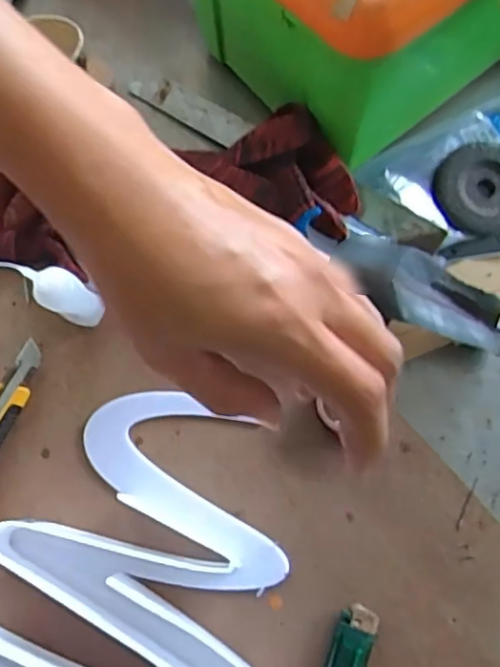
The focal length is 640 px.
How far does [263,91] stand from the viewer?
52.6cm

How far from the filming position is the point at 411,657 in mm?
414

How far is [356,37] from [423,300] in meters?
0.188

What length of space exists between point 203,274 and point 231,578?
268mm

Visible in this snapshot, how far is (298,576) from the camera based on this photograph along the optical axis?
429 mm

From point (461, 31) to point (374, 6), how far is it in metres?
0.185

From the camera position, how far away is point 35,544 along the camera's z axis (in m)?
0.444

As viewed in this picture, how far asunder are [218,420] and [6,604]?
19.0 centimetres

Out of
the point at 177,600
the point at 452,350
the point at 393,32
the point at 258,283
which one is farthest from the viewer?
the point at 452,350

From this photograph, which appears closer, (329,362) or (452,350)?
(329,362)

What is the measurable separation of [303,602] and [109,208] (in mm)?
306

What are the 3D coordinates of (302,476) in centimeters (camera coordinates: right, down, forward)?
(3.6, 9.9, 44.6)

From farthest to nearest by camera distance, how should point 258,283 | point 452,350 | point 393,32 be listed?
point 452,350, point 393,32, point 258,283

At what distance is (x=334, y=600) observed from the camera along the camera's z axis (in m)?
0.424

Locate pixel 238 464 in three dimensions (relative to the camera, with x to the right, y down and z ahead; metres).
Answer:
(-0.009, 0.091, 0.451)

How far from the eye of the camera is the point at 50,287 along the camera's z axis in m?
0.413

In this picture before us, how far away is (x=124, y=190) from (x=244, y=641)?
0.319 m

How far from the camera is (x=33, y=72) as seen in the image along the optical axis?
0.771ft

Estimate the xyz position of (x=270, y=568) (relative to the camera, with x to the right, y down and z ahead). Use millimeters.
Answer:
(13, 154, 428)

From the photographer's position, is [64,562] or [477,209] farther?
[477,209]

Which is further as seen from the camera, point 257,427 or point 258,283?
point 257,427

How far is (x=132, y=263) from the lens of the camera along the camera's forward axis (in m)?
0.235

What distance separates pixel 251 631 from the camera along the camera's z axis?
424mm
